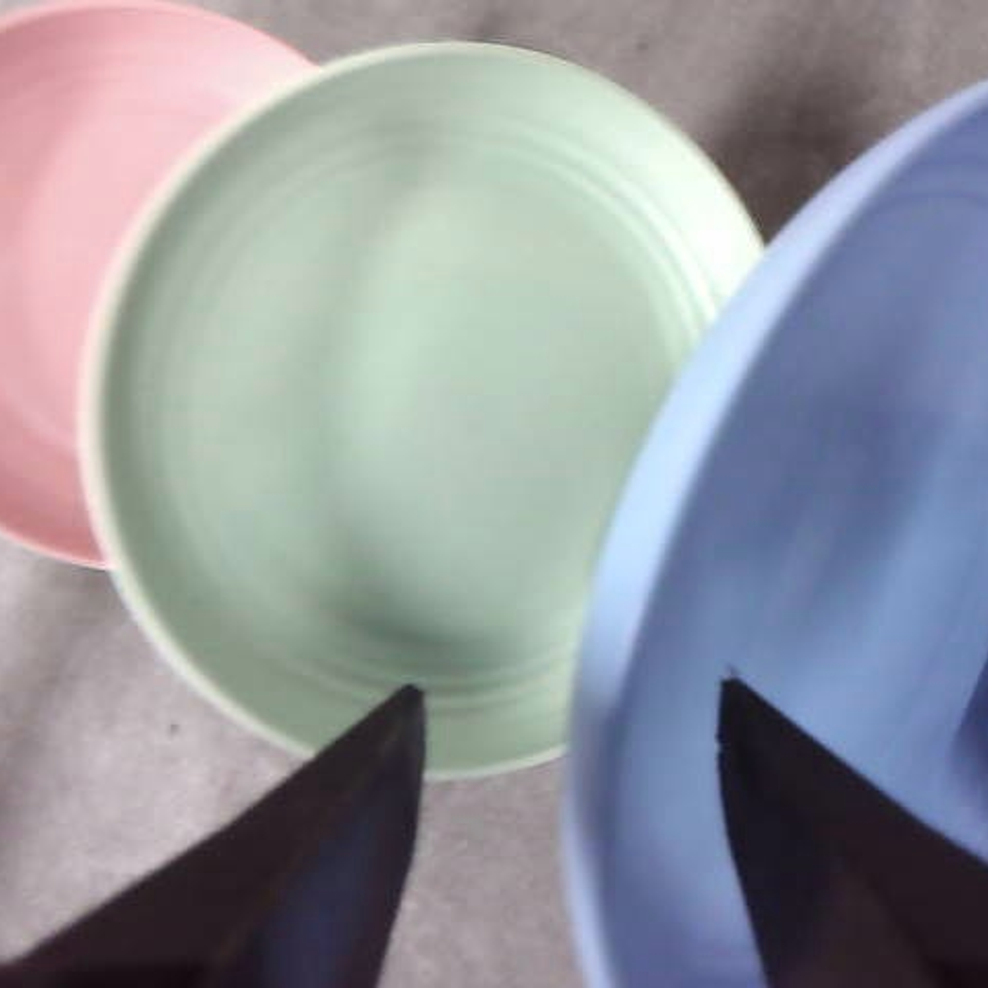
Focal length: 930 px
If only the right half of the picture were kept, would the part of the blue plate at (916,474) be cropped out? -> no
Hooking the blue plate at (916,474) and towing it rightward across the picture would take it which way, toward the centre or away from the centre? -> away from the centre
